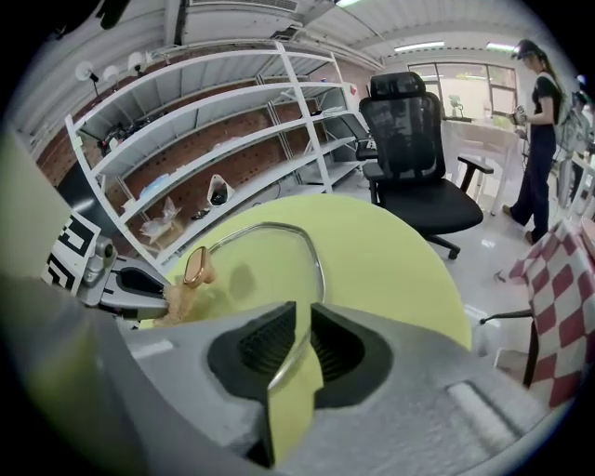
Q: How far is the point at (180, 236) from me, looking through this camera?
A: Approx. 96.4 cm.
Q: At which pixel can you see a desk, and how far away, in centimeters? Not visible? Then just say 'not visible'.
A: (390, 250), 16.0 cm
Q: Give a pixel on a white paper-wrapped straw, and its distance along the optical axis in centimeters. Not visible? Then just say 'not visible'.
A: not visible
